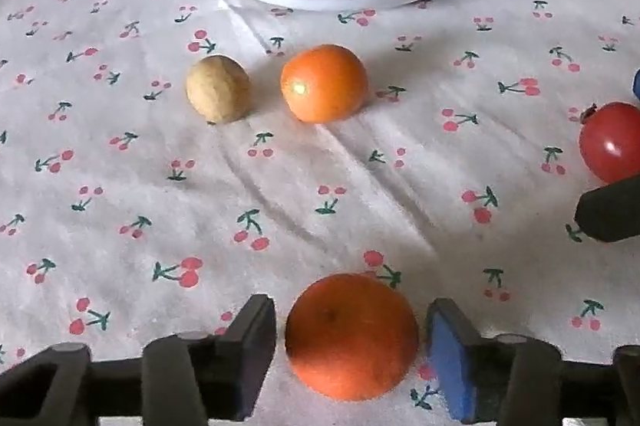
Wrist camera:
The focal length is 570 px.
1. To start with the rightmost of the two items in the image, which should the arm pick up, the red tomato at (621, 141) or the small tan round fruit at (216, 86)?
the red tomato
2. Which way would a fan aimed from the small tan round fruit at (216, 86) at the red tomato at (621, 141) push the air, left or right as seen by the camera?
right
